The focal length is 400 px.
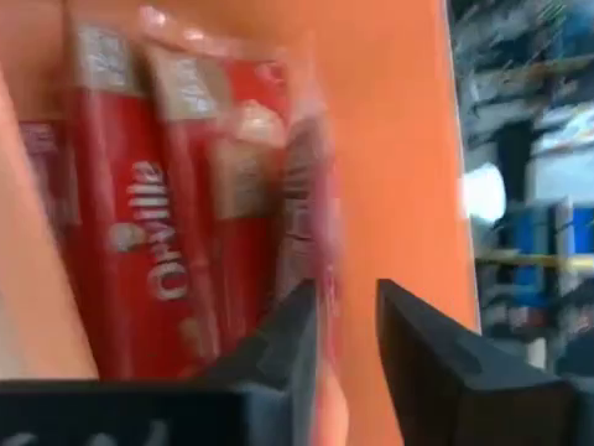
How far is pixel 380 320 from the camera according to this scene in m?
0.10

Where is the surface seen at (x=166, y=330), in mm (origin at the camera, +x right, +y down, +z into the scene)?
(-48, 40, 149)

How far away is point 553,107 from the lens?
11.166 feet

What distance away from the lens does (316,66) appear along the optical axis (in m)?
0.21

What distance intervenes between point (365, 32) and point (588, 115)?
3.98 meters

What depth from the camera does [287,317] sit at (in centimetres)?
8.0

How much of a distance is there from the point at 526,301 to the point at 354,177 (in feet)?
8.75

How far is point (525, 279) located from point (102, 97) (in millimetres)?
2827

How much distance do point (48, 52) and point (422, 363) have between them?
0.548ft

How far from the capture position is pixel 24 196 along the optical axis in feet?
0.29

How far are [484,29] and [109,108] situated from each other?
14.569 feet

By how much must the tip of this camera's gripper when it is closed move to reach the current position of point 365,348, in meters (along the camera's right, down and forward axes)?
(0.028, 0.059, 0.137)

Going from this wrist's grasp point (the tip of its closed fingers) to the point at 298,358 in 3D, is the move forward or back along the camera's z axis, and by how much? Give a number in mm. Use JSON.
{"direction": "back", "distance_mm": 43}

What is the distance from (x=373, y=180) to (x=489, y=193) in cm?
224.9

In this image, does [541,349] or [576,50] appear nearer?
[541,349]

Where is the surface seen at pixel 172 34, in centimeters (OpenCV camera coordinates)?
(-4.9, -7.5, 16.0)

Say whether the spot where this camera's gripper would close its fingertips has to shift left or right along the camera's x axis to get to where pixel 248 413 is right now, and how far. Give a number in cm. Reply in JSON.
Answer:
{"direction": "left", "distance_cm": 2.0}

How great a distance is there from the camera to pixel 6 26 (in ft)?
0.46

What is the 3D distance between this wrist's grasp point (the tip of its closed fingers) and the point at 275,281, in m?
0.06

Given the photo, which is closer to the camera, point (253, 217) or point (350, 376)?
point (253, 217)

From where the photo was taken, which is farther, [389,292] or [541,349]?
[541,349]

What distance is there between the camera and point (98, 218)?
14.0 cm

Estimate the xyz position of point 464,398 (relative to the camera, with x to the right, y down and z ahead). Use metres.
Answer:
(0.025, 0.026, 0.058)

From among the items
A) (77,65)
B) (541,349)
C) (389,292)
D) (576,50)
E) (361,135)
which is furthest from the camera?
(576,50)

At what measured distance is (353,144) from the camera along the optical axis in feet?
0.74

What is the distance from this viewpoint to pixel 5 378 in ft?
0.48

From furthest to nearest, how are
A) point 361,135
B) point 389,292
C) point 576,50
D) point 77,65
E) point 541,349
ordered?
point 576,50 → point 541,349 → point 361,135 → point 77,65 → point 389,292
